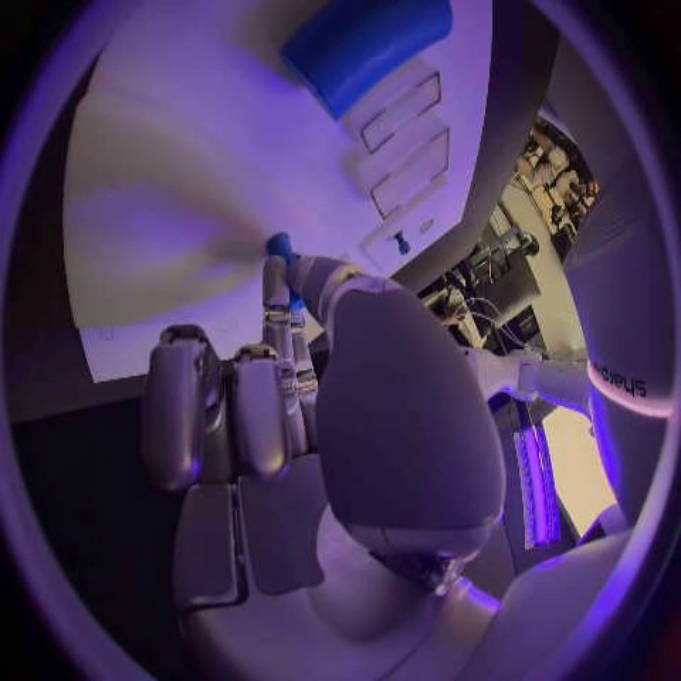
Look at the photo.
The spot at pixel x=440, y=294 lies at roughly 146.2 cm from the camera.
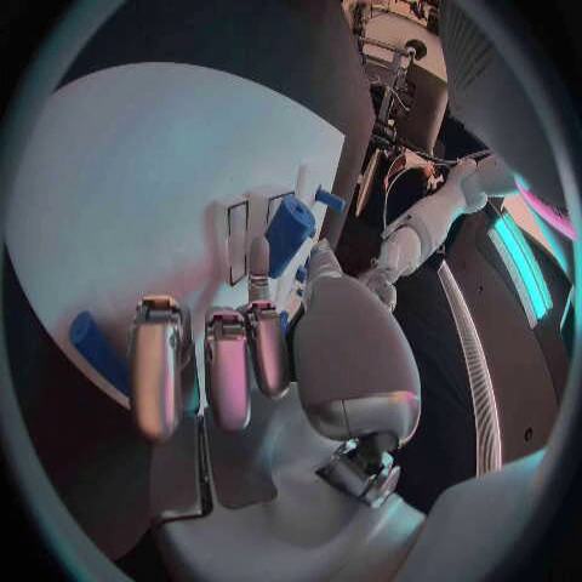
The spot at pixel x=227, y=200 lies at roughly 9.9 cm from the camera.
